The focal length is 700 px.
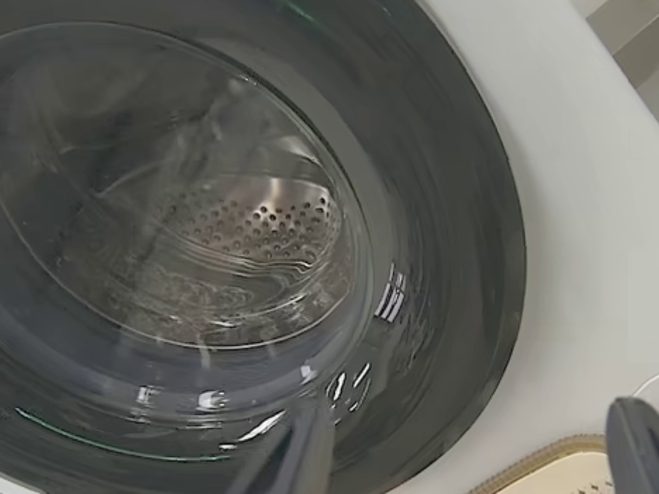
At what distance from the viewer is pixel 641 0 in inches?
42.95

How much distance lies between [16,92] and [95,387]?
217 millimetres

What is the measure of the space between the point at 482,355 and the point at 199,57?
0.241m

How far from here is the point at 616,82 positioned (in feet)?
1.285

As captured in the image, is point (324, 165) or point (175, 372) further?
point (175, 372)

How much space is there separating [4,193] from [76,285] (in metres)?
0.082

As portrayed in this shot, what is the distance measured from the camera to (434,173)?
388mm

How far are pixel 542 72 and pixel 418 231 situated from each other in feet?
0.379

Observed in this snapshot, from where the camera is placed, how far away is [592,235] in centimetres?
44.1

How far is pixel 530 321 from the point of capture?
479mm

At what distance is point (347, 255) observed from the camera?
0.497 metres

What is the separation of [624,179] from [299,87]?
204 mm

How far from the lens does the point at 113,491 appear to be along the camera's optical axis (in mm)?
552

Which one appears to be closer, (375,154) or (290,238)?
(375,154)

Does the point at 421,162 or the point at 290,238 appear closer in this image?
the point at 421,162

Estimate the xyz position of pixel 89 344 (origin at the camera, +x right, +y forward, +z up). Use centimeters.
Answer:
(-17.8, 55.9, -7.5)

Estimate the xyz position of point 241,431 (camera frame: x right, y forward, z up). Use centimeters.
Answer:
(-6.5, 53.5, -14.0)

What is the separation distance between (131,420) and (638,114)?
0.418 m

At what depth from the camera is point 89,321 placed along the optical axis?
56.3 centimetres

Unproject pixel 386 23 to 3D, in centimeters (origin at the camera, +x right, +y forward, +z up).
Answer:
(2.8, 33.9, 10.5)

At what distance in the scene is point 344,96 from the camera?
0.381 m
